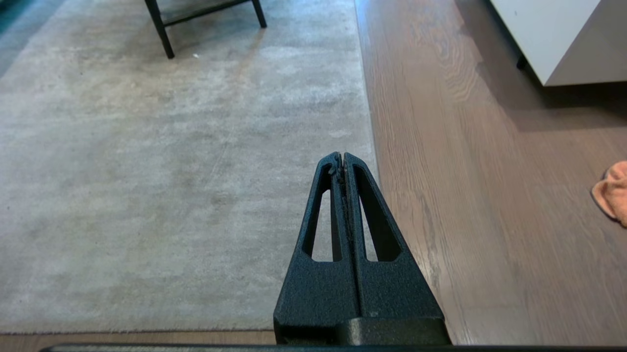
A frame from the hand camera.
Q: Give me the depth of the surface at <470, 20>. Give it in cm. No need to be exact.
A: The depth is 126 cm.
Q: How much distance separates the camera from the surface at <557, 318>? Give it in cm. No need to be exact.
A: Maybe 66 cm.
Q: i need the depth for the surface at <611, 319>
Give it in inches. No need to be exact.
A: The depth is 25 in.
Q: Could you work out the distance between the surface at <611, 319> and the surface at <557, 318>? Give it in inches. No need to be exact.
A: ~4 in
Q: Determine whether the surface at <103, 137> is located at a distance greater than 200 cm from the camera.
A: no
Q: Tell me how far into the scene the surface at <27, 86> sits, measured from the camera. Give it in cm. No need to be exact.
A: That's 124 cm.
